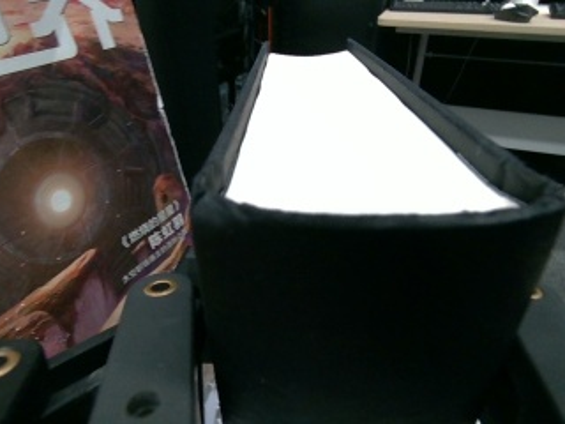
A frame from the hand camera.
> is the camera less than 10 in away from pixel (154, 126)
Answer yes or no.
Yes
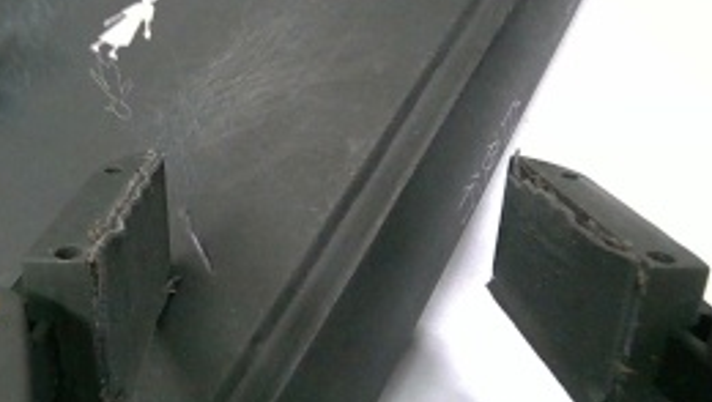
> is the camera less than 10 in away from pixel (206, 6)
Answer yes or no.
Yes
